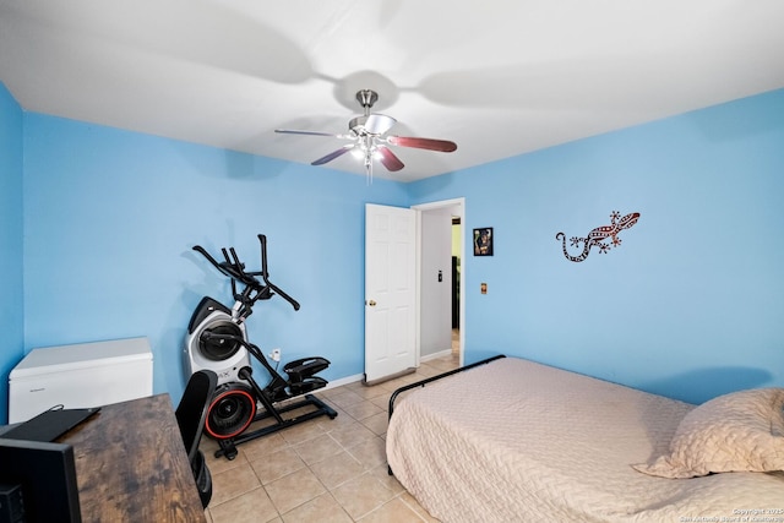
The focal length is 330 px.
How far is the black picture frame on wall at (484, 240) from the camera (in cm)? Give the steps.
Endpoints: (483, 227), (483, 256)
Physical span ≈ 31.9 cm
Apparent span = 256 - 227 = 29 px
Depth = focal length × physical span / apparent span = 330 × 31.9 / 29 = 363.0 cm
